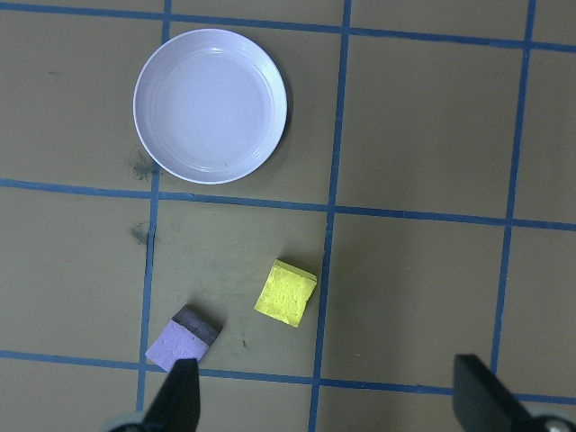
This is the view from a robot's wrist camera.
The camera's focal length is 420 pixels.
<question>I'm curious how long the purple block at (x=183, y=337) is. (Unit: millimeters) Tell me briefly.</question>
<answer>Probably 90 mm.</answer>
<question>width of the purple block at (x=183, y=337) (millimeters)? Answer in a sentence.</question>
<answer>I'd put it at 60 mm.</answer>
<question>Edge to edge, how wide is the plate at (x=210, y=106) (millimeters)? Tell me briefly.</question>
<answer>Close to 200 mm.</answer>
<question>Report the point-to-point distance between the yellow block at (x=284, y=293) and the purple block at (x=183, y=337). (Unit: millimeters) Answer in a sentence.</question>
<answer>I'd say 136 mm.</answer>
